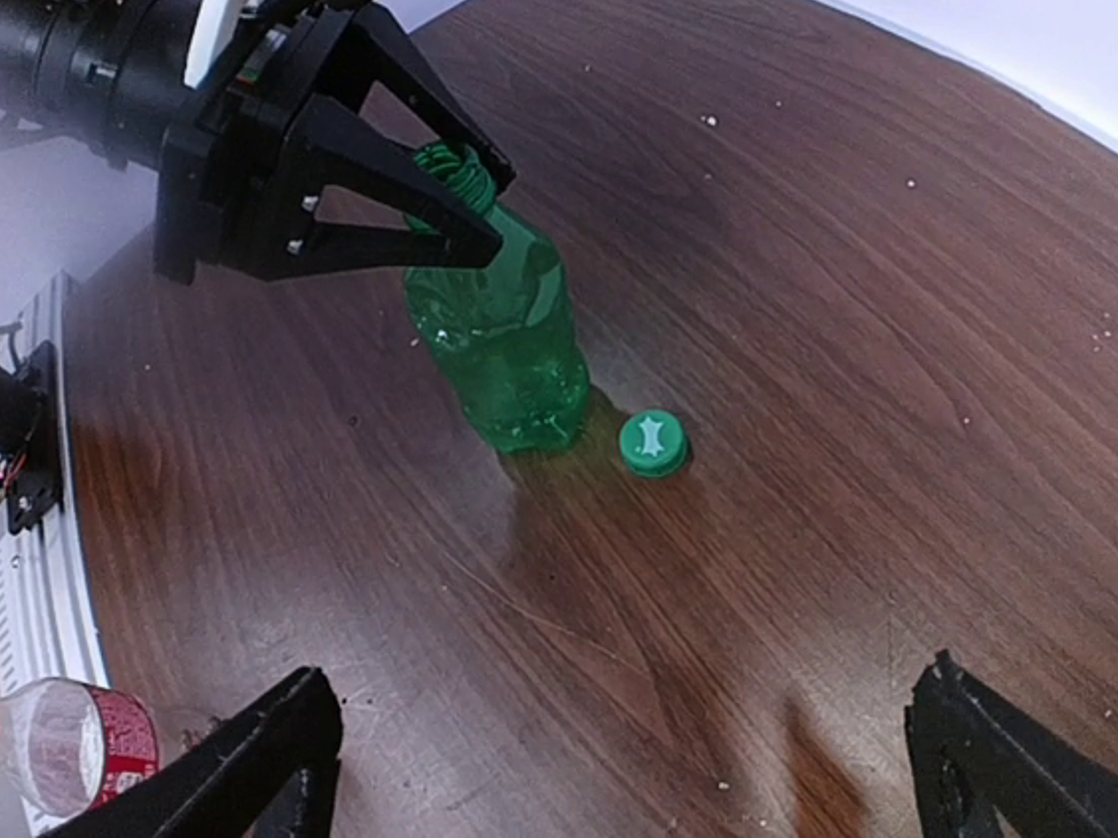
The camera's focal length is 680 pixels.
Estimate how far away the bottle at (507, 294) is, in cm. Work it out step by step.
True span ≈ 6.0 cm
Edge pixels: (412, 316), (565, 281)
Apparent span = √((565 - 412)² + (316 - 281)²) = 157 px
Depth = focal length · true span / apparent span = 680 · 6.0 / 157 = 26.0 cm
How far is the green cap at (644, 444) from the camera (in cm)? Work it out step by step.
True span ≈ 3.0 cm
Edge pixels: (620, 444), (688, 444)
Apparent span = 688 - 620 = 68 px
Depth = focal length · true span / apparent span = 680 · 3.0 / 68 = 30.0 cm
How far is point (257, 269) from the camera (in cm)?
18.4
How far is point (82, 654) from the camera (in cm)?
30.8
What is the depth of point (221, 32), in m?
0.138
